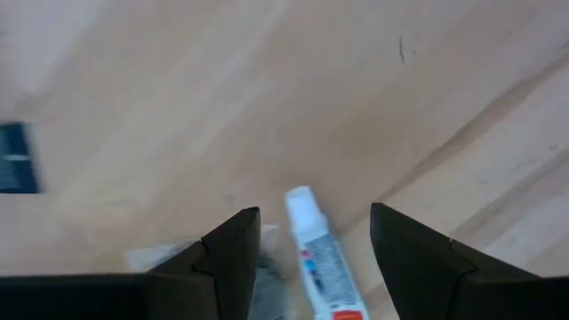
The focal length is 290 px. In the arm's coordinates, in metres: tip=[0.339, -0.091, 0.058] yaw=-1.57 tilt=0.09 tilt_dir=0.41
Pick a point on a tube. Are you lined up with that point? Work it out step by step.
Tube: pixel (322, 261)
Going straight down, the gripper lands at: (308, 166)
Gap right in the picture: about 0.009 m
Gap up in the picture: about -0.056 m
Picture right, in the arm's axes = (cos(yaw), sin(yaw)) = (cos(-1.57), sin(-1.57)) = (0.001, -1.000)
Picture up, in the arm's axes = (-sin(yaw), cos(yaw)) = (1.000, 0.001)
Move = gap right * picture right + gap up * picture up = 0.009 * (0.001, -1.000) + (-0.056) * (1.000, 0.001) = (-0.056, -0.009) m
Goal = tip + move = (0.339, -0.091) + (-0.056, -0.009) = (0.283, -0.100) m
Length of the move = sqrt((-0.056)^2 + (-0.009)^2) = 0.057 m
Lined up (within 0.02 m)? 0.057 >= 0.02, so no
